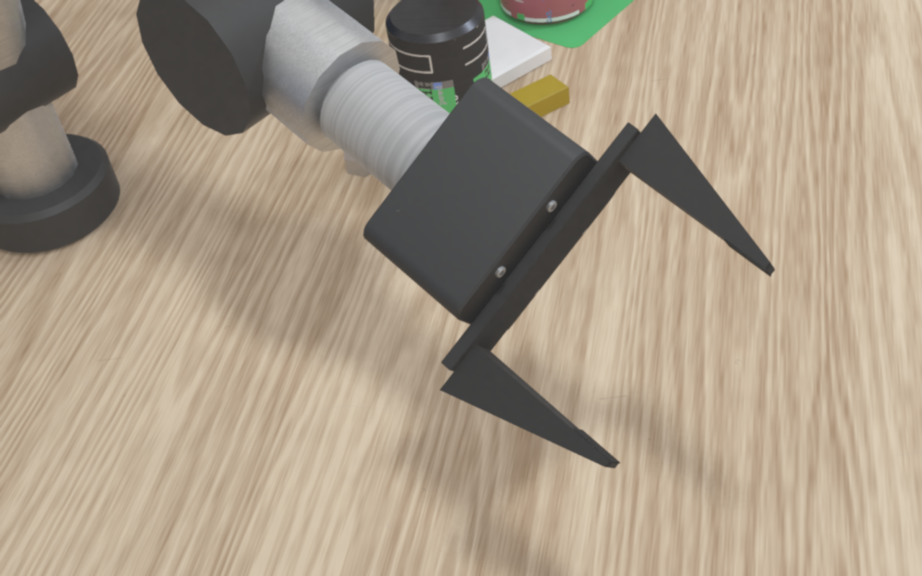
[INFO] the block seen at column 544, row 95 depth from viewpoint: 882 millimetres
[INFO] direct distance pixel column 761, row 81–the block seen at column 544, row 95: 164 millimetres
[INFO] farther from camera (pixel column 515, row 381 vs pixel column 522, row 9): pixel column 522, row 9
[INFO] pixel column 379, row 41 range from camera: 543 millimetres
